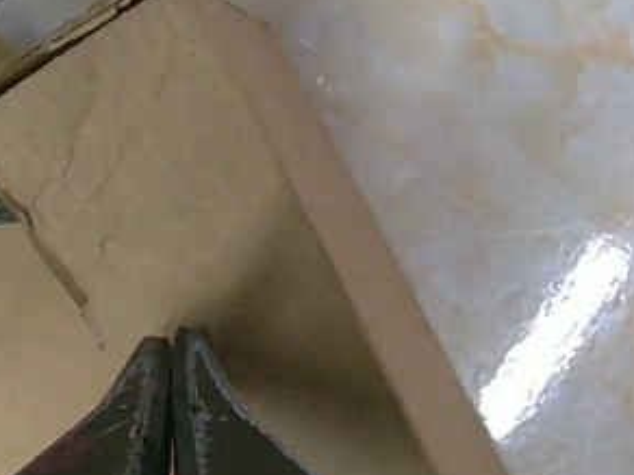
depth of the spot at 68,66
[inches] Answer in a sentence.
The spot at 68,66 sits 5.3 in from the camera.
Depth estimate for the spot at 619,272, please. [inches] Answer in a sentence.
Measured from the camera, the spot at 619,272 is 8.7 in away.
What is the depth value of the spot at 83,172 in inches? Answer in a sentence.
The distance between the lens and the spot at 83,172 is 5.5 in.
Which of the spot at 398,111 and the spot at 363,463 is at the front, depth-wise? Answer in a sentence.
In this photo, of the spot at 398,111 and the spot at 363,463, the one closer to the camera is the spot at 363,463.
